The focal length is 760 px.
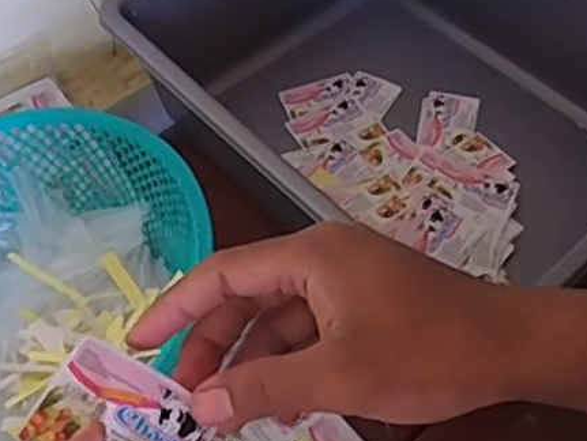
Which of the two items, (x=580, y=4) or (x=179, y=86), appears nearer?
(x=179, y=86)

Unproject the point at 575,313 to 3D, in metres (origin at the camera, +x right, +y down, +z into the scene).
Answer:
(0.106, 0.035, 0.282)

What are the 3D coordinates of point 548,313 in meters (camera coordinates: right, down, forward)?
(0.096, 0.035, 0.282)

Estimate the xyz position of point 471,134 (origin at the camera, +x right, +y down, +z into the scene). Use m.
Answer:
(0.148, -0.071, 0.616)

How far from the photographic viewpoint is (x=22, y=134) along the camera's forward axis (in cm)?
52.2

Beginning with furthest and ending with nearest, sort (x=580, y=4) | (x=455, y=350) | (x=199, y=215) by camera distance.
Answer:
(x=580, y=4)
(x=199, y=215)
(x=455, y=350)

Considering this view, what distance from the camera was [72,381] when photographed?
30.3 centimetres

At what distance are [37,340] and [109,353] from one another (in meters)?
0.199

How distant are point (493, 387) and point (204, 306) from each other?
119 millimetres

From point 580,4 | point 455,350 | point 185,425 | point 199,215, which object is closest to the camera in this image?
point 455,350

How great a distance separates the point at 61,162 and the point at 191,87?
0.102 metres

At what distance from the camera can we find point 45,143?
1.726 feet

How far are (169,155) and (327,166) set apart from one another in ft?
0.532

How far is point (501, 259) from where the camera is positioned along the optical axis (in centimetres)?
54.2

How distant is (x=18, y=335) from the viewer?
0.496m

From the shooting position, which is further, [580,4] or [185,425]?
[580,4]

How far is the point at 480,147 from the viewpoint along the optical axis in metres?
0.607

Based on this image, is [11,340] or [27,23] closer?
[11,340]

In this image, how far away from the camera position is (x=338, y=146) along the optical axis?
627 mm

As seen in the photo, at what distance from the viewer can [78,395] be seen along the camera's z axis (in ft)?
0.993

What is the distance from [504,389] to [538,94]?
0.411 meters

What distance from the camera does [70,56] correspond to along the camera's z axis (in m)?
0.622

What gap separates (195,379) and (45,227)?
0.845 feet
